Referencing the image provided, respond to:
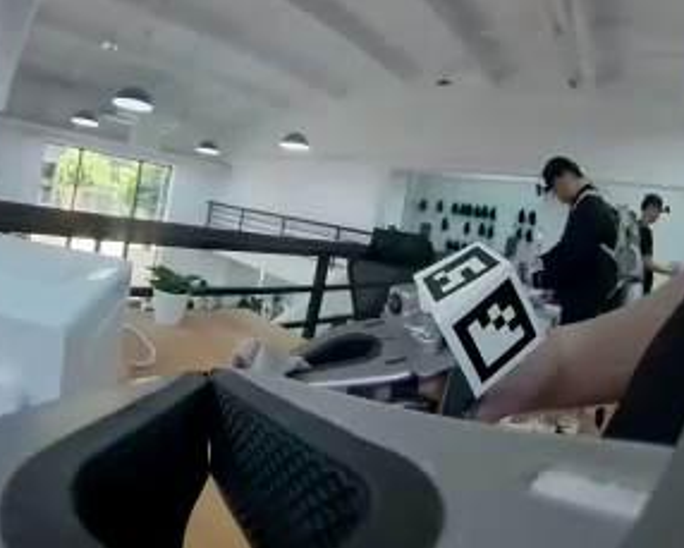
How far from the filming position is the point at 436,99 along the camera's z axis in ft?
16.730

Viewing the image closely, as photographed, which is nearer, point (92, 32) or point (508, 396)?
point (508, 396)

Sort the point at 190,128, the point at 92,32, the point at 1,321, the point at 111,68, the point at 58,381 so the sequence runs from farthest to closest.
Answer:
the point at 190,128 > the point at 111,68 > the point at 92,32 > the point at 58,381 > the point at 1,321

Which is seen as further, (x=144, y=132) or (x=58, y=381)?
(x=144, y=132)

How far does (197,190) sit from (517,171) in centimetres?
454.2

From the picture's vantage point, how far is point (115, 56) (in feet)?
11.717

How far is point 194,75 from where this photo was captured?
172.02 inches

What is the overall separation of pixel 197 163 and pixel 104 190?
1.456m

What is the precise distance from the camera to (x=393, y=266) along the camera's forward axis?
1837 millimetres

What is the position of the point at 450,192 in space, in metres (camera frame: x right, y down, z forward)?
(1.667, -1.161, 5.577)

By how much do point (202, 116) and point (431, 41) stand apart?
11.355 feet

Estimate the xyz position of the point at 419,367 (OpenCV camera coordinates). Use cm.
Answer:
(5.5, 6.5, 26.9)

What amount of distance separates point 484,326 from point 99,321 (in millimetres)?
349

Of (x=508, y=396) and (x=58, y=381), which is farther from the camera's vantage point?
(x=508, y=396)

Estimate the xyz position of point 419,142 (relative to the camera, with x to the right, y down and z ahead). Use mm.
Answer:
(1197, -1845, 5222)

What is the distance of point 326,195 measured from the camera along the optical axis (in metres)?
5.580

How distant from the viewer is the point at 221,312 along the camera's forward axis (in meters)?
1.240

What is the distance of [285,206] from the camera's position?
18.413 ft

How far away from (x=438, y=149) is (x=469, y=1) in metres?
2.193

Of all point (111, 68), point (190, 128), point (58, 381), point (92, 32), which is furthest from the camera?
point (190, 128)

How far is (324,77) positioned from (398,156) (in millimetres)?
1591

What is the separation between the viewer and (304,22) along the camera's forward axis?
3583 millimetres

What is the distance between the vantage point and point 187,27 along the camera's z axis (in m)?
3.143
